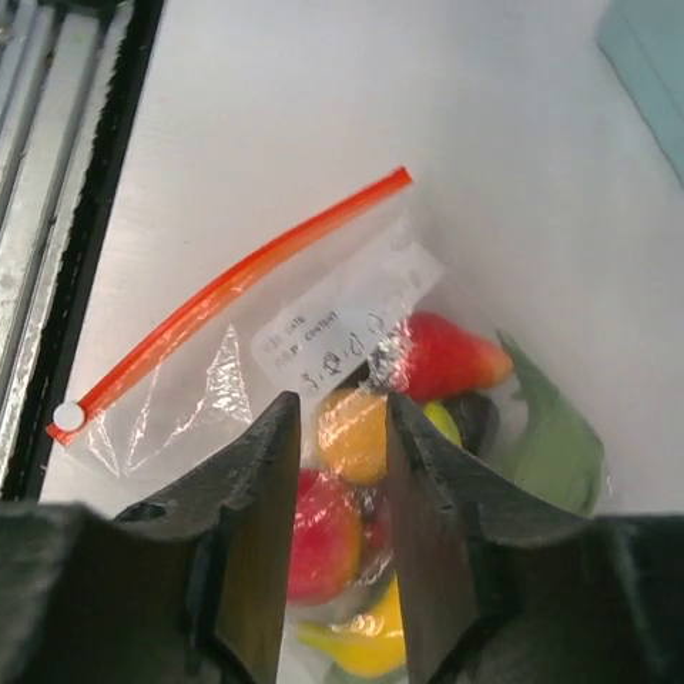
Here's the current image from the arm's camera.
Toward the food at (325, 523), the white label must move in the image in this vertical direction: down.
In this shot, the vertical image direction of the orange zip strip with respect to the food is up.
